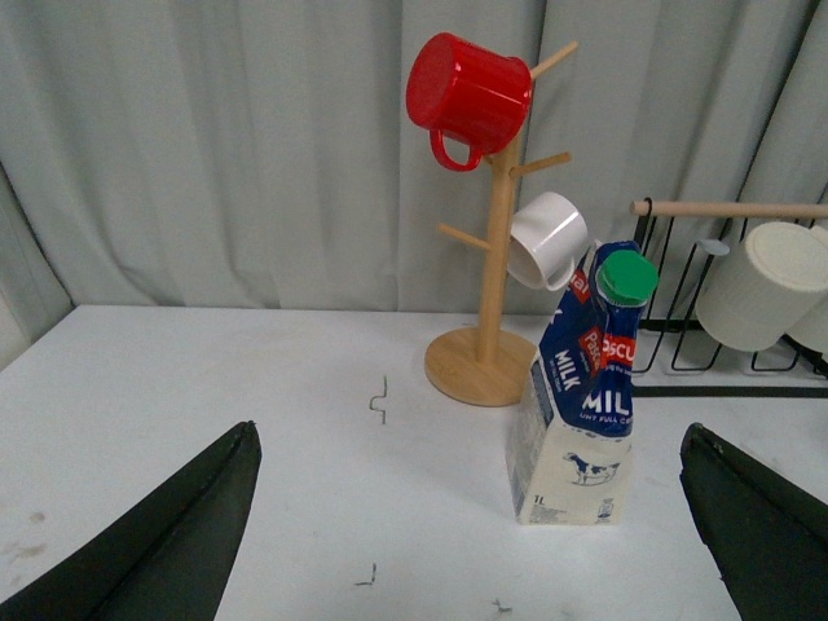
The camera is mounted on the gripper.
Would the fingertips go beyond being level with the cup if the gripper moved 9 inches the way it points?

nope

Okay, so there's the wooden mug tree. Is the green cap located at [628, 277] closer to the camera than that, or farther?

closer

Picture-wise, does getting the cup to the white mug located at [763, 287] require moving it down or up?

down

